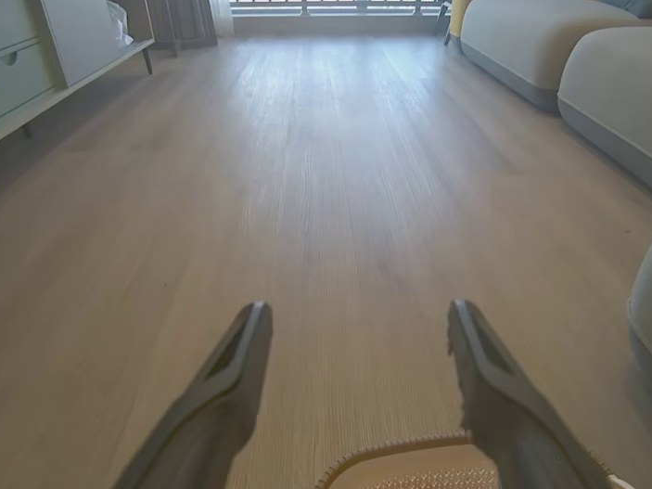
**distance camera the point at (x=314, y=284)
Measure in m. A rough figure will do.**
about 0.91m

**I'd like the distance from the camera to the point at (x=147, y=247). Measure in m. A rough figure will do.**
about 1.06m

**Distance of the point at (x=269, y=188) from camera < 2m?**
yes

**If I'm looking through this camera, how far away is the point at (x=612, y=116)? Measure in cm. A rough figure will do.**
about 123cm

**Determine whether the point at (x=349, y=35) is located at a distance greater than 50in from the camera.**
yes

